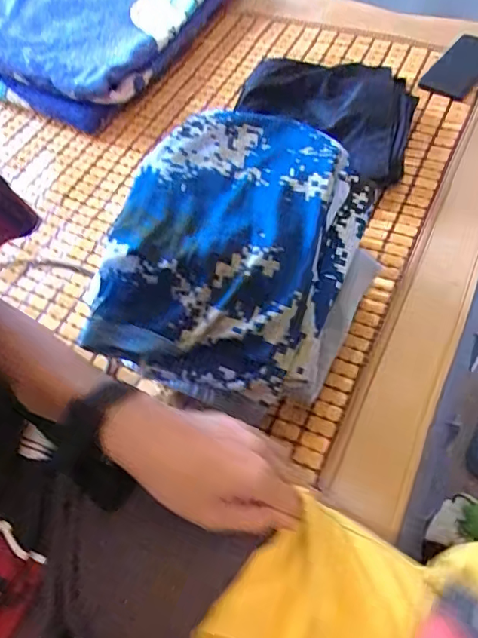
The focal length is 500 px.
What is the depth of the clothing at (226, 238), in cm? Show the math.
Opposite edges: (295, 120), (181, 393)
Physical size ≈ 29.2 cm
Size in pixels = √((295 − 181)² + (393 − 120)²) = 296 px
Distance from the camera = focal length × physical size ÷ size in pixels = 500 × 29.2 ÷ 296 = 49.3 cm
